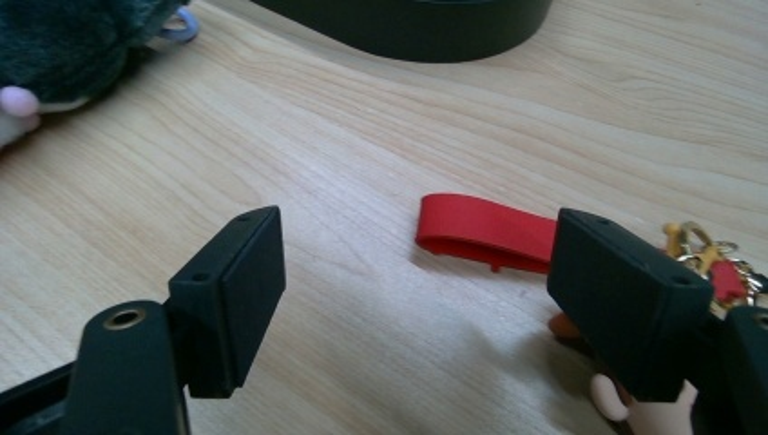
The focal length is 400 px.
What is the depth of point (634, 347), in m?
0.07
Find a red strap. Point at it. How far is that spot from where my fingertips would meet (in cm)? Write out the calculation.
Where the fingertips would meet: pixel (414, 240), depth ≈ 11.2 cm
Red strap: pixel (475, 231), depth ≈ 12.5 cm
Forward = object depth − fingertip depth = 12.5 − 11.2 = 1.3 cm
Right of the fingertips ≈ 2.0 cm
Down from the fingertips ≈ -0.2 cm
Total distance = √(forward² + right² + down²) = √(1.3² + 2.0² + (-0.2)²) = 2.4 cm
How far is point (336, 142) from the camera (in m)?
0.16
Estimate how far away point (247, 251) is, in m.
0.08
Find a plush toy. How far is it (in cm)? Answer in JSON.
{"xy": [67, 38], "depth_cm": 13.9}
